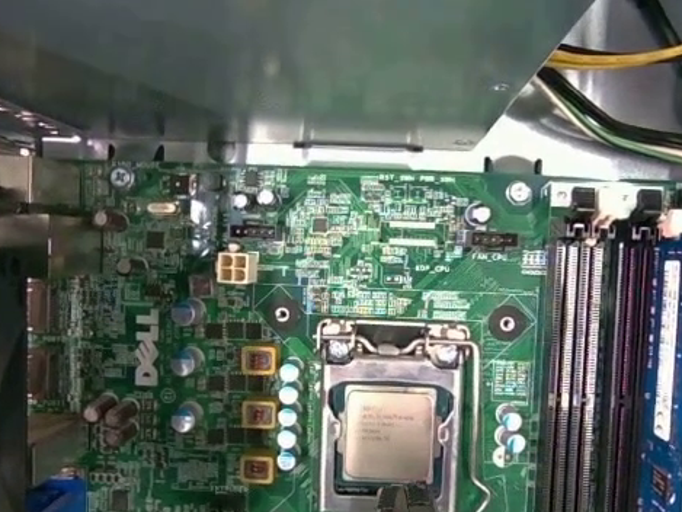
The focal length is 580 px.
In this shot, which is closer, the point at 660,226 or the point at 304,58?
the point at 304,58

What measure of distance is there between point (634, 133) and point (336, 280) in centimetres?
10.8

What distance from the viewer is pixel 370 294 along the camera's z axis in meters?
0.194

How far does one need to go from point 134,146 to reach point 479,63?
13.9 cm

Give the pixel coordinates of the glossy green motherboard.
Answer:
(387, 234)

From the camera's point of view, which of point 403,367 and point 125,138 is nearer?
point 403,367

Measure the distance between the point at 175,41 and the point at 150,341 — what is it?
120 millimetres

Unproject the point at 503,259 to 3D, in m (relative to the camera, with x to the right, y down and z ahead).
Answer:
(0.055, 0.001, 0.190)

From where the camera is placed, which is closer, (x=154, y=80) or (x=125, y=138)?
(x=154, y=80)

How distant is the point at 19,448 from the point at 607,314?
177 millimetres

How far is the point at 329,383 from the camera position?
0.621 feet

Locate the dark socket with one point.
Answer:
(390,422)

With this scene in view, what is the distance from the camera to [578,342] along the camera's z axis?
0.602ft

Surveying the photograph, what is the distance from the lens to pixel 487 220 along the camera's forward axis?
0.592 feet

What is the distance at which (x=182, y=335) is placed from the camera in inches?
7.86

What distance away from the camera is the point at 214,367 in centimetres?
19.8

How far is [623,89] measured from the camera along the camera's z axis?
196 mm

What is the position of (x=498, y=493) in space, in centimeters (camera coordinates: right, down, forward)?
(5.4, 8.1, 19.0)

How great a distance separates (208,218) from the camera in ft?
0.648
